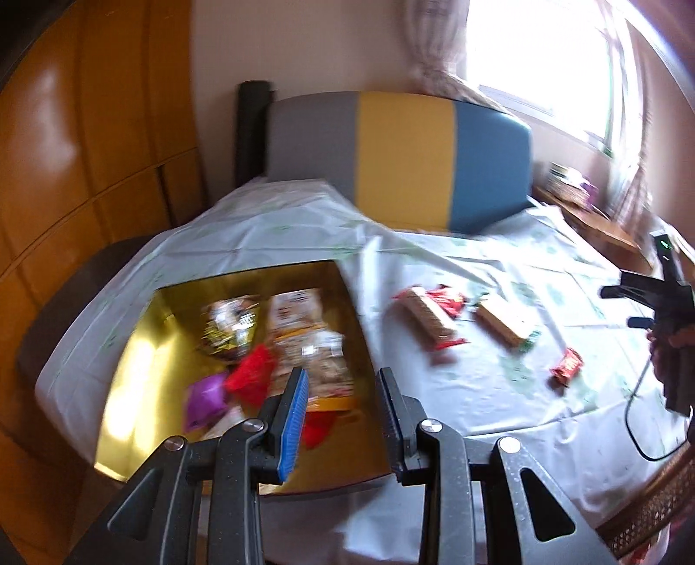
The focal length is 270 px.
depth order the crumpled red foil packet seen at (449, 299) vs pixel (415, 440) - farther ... The crumpled red foil packet seen at (449, 299).
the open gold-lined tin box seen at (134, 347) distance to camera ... 0.25m.
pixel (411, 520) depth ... 0.16m.
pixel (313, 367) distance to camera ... 0.23m.
